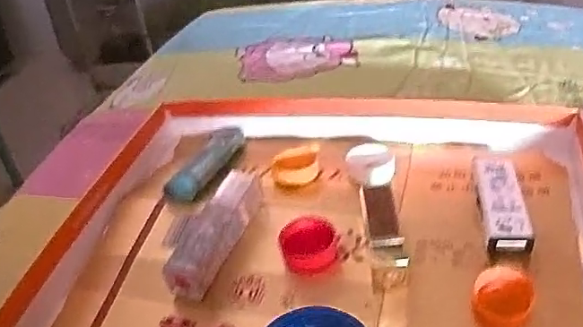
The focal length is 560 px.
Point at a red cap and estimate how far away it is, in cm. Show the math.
Location: (309, 245)
Opposite edges: (304, 215), (318, 275)
Size in the image = sqrt((318 - 304)**2 + (275 - 215)**2) = 62 px
Real size ~ 3.3 cm
Distance = focal length * real size / size in the image = 560 * 3.3 / 62 = 29.8 cm
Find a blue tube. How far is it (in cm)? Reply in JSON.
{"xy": [203, 167], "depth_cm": 35.4}
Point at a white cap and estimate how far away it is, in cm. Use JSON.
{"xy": [368, 159], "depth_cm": 34.2}
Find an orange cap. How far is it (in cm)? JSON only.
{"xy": [503, 297], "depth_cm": 24.8}
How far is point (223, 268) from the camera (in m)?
0.296
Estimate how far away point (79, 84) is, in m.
2.199
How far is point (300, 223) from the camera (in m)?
0.295
